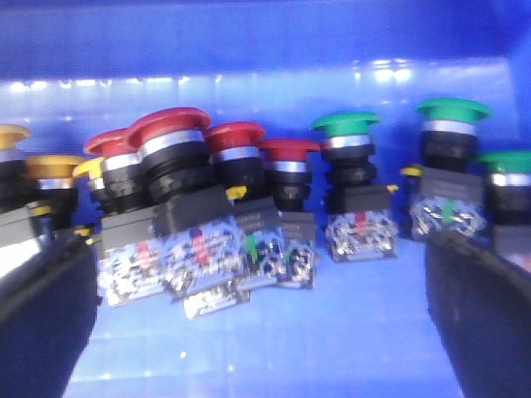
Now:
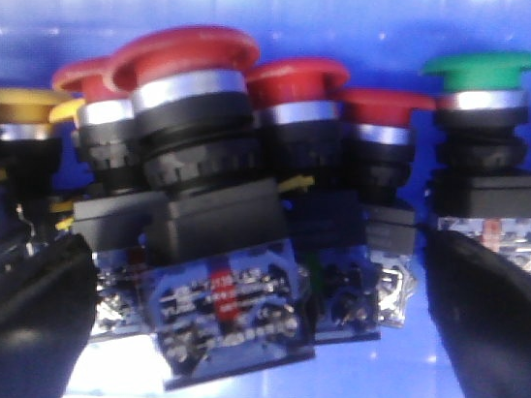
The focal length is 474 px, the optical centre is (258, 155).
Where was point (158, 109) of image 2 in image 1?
[156, 153]
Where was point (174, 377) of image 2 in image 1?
[176, 294]
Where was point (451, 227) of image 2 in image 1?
[336, 220]
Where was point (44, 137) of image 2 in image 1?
[67, 186]
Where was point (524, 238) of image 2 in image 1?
[380, 223]
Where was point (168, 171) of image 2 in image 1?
[164, 186]
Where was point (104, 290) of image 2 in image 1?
[123, 273]
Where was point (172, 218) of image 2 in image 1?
[169, 210]
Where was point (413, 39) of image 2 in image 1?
[307, 109]
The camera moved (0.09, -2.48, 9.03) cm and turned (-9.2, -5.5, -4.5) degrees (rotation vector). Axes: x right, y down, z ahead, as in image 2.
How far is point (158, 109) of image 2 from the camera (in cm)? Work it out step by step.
In image 1: (156, 153)
Lens distortion: small
Without the rotation = (156, 153) rotated by (9.2, 5.5, 4.5) degrees = (205, 71)
Disparity in x = 205 - 158 = 47 px
Pixels from centre = 205 - 258 = -53 px
Depth = (focal length * move right - pixels from centre * move ahead) / disparity = (474 * 0.09 - (-53) * 9.03) / 47 = (42.66 - (-478.59)) / 47 = 521.25 / 47 = 11.1 cm
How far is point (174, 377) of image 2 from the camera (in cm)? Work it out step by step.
In image 1: (176, 294)
Lens distortion: small
Without the rotation = (176, 294) rotated by (9.2, 5.5, 4.5) degrees = (217, 209)
Disparity in y = 209 - 377 = -168 px
Pixels from centre = 209 - 155 = 54 px
Depth = (focal length * move down - pixels from centre * move ahead) / disparity = (474 * (-2.48) - 54 * 9.03) / (-168) = (-1175.52 - 487.62) / (-168) = -1663.14 / (-168) = 9.9 cm
